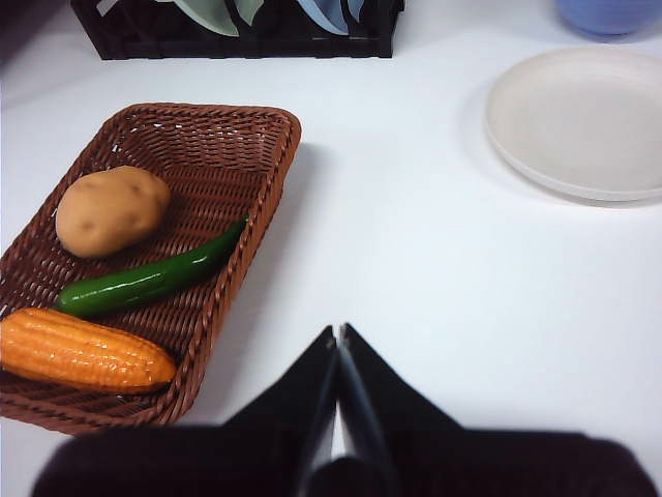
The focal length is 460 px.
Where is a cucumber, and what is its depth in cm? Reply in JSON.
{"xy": [145, 279], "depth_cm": 34.2}
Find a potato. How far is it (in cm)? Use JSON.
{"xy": [112, 208], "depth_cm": 35.1}
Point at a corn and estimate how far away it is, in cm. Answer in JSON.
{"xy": [84, 353], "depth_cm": 29.4}
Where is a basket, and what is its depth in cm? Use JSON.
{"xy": [271, 180], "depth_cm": 36.0}
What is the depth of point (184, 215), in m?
0.415
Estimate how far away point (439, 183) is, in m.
0.420
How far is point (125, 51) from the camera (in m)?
0.610
